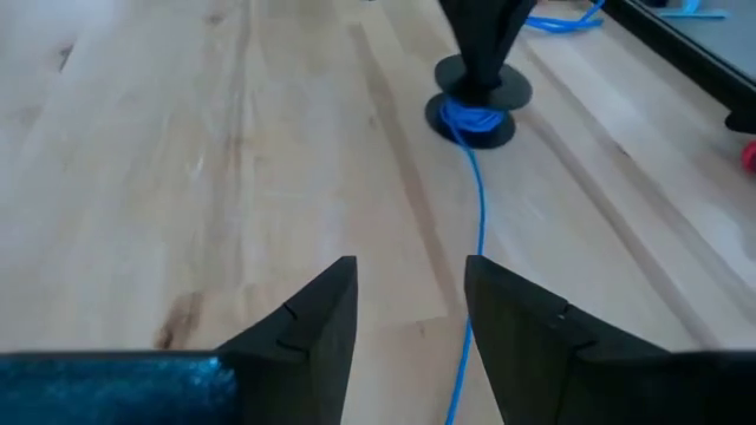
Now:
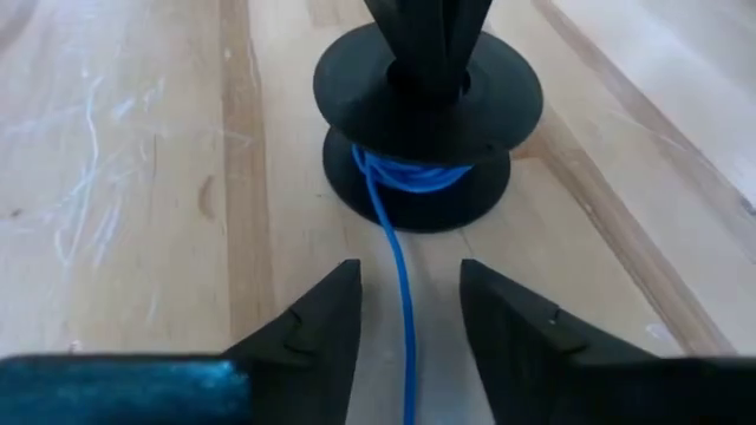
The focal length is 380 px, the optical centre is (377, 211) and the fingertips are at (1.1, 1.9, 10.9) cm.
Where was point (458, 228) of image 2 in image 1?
[496, 148]
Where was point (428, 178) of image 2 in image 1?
[481, 125]
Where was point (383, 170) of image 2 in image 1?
[459, 120]
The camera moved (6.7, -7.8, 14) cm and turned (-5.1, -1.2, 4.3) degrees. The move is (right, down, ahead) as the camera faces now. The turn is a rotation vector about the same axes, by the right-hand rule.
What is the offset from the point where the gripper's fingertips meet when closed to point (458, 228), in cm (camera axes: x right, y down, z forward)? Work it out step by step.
In image 1: (496, 148)
Lens distortion: small
Without the rotation = (496, 148) rotated by (5.1, 1.2, -4.3) degrees = (501, 103)
Parallax in y = 103 − 228 = -125 px
Pixels from centre = 103 − 211 = -108 px
Depth = (focal length × move down − pixels from centre × move ahead) ÷ parallax = (380 × (-7.8) − (-108) × 14) ÷ (-125) = (-2964 − (-1512)) ÷ (-125) = -1452 ÷ (-125) = 11.6 cm
Right of the camera = (x − centre x) × depth ÷ focal length = (458 − 377) × 11.6 ÷ 380 = 2.5 cm
Down from the camera = (y − centre y) × depth ÷ focal length = (228 − 211) × 11.6 ÷ 380 = 0.5 cm
Offset = (right, down, depth) − fingertips = (2.5, 0.5, 11.6) − (1.1, 1.9, 10.9) = (1.4, -1.4, 0.7) cm
Is that point where the fingertips would close? maybe
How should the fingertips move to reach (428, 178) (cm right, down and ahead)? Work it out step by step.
In image 1: (481, 125)
Lens distortion: small
Without the rotation = (481, 125) rotated by (5.1, 1.2, -4.3) degrees = (484, 80)
Parallax in y = 80 − 178 = -98 px
Pixels from centre = 80 − 211 = -131 px
Depth = (focal length × move down − pixels from centre × move ahead) ÷ parallax = (380 × (-7.8) − (-131) × 14) ÷ (-98) = (-2964 − (-1834)) ÷ (-98) = -1130 ÷ (-98) = 11.5 cm
Right of the camera = (x − centre x) × depth ÷ focal length = (428 − 377) × 11.5 ÷ 380 = 1.5 cm
Down from the camera = (y − centre y) × depth ÷ focal length = (178 − 211) × 11.5 ÷ 380 = -1.0 cm
Offset = (right, down, depth) − fingertips = (1.5, -1.0, 11.5) − (1.1, 1.9, 10.9) = (0.4, -2.9, 0.6) cm
Is that point where the fingertips would close? no
